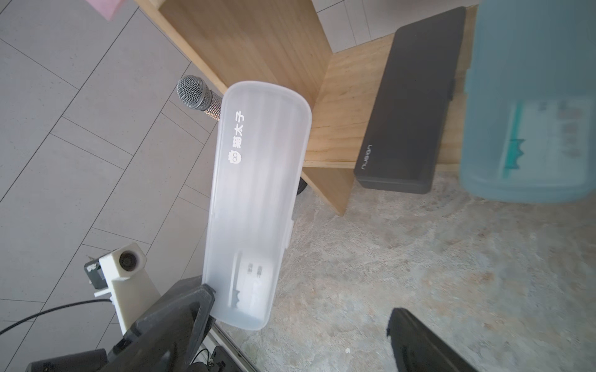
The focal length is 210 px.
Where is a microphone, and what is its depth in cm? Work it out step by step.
Position in the image: (193, 90)
Edges: (191, 108), (209, 89)
Span in pixels = √((209 − 191)² + (108 − 89)²) = 26 px
Real span ≈ 4.4 cm
Depth = focal length × real span / span in pixels = 210 × 4.4 / 26 = 35.5 cm
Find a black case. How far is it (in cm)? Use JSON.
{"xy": [396, 161], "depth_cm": 19.9}
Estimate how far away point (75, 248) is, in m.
0.461
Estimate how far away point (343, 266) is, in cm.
42.9
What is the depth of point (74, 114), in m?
0.424
